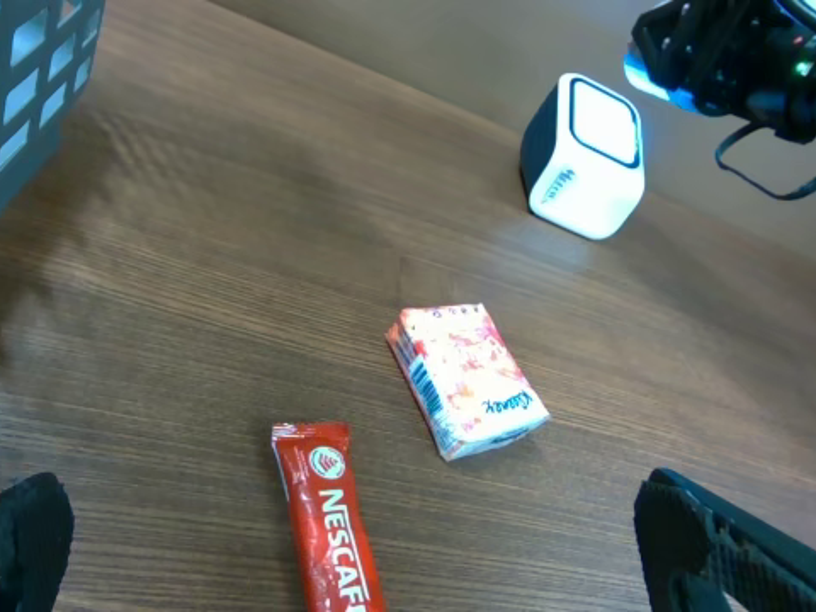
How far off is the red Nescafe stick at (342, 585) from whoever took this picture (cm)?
18.8
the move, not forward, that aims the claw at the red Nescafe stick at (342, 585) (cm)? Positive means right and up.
-0.4, -9.6
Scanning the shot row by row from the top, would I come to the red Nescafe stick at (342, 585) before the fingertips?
no
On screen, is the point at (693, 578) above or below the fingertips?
below
